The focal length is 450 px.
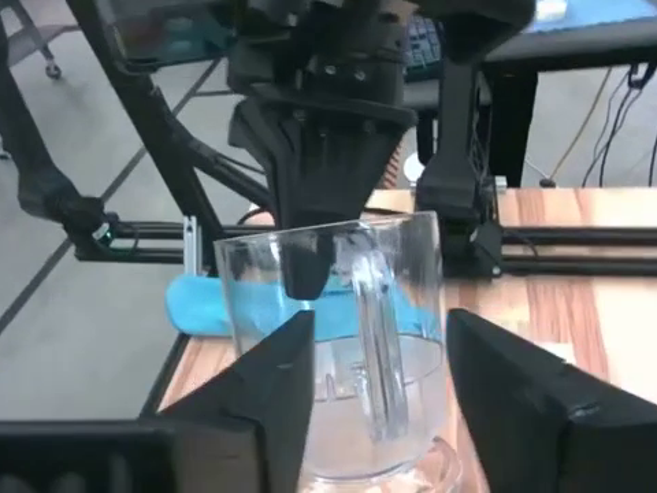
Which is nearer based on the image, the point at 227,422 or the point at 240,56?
the point at 227,422

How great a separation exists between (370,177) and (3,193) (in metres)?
3.233

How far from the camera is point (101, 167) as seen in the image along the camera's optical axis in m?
2.708

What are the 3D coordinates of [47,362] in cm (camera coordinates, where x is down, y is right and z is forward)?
(45.7, -111.1, 177.1)

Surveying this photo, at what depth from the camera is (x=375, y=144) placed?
0.558 feet

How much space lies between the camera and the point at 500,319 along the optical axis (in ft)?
1.819

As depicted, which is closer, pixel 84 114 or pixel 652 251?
pixel 652 251

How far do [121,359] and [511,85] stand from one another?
5.326 feet

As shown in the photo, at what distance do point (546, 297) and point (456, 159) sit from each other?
223 mm

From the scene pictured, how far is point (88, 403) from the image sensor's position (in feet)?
5.269

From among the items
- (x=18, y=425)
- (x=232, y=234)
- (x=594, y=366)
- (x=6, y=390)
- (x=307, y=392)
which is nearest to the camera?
(x=18, y=425)

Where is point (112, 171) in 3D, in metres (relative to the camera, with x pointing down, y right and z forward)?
(-0.442, -1.275, 2.660)

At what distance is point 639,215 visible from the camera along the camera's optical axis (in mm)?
624

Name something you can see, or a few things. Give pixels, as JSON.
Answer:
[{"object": "blue cloth", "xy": [258, 304]}, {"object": "handled glass cup", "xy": [357, 362]}]

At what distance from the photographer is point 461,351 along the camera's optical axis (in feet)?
0.309

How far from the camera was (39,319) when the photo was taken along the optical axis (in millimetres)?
1941

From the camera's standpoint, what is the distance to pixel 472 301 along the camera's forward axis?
0.579 m

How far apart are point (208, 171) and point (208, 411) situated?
53.9cm
